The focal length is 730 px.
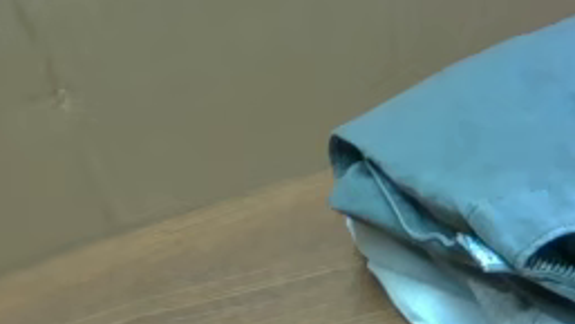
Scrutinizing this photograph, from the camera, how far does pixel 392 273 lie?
0.426 meters

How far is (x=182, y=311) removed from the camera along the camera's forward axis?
0.484 metres

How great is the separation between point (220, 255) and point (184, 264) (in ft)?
0.092

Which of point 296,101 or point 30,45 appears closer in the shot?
point 30,45

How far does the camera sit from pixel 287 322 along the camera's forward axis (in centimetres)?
44.4

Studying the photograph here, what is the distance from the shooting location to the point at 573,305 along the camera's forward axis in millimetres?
305

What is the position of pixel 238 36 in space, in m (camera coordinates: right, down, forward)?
(-0.040, -0.097, 0.582)

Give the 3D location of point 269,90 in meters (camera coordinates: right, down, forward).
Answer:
(-0.017, -0.057, 0.603)

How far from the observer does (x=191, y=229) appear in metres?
0.599

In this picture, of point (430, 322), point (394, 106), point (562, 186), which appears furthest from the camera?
point (394, 106)

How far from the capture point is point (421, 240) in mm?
347

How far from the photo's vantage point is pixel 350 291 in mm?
459

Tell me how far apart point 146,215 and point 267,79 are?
15.6 centimetres

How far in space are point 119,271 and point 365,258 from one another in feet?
0.650

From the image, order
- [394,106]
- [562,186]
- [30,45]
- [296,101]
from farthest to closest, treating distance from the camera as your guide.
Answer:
[296,101] > [30,45] > [394,106] > [562,186]

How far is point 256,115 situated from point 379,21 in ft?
0.382

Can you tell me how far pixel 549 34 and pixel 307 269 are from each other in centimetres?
19.6

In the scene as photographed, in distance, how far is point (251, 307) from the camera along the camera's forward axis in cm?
47.0

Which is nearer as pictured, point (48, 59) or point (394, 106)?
point (394, 106)

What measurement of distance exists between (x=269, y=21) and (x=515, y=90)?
0.231m

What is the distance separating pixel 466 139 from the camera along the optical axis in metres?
0.366

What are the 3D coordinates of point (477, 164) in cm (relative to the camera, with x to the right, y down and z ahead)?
(7.9, 0.2, 33.8)

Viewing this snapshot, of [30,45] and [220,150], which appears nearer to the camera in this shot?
[30,45]
